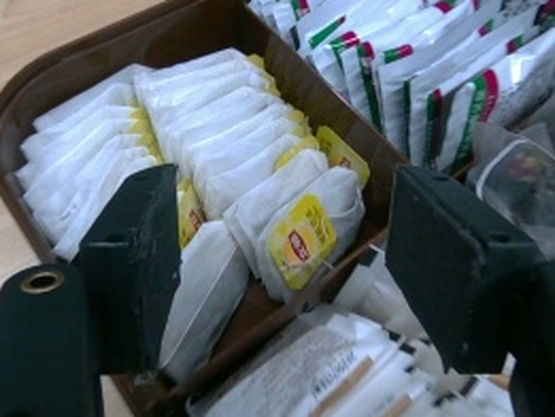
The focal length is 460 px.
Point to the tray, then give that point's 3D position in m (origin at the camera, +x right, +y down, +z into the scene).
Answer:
(15, 120), at (-0.097, -0.033, 0.167)

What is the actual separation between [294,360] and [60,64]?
14.1 cm

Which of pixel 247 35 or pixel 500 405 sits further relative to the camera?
pixel 247 35

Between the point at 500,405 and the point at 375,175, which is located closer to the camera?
the point at 500,405

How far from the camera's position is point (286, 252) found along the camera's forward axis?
174 millimetres

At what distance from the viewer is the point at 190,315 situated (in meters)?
0.16

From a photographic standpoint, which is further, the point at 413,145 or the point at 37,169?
the point at 413,145

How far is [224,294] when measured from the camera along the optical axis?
0.17 metres

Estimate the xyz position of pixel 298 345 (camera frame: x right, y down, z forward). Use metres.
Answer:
(0.007, 0.046, 0.156)

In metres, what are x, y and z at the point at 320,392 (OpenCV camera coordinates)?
(0.013, 0.055, 0.138)

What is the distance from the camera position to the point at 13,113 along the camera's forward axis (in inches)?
6.50

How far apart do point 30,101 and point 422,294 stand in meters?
0.16

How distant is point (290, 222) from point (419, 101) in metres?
0.07

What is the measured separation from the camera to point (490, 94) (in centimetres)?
18.0

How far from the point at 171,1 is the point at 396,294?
15.1 cm

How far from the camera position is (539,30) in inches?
8.18

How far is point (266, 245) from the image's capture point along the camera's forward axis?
0.17 metres

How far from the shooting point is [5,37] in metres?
0.25
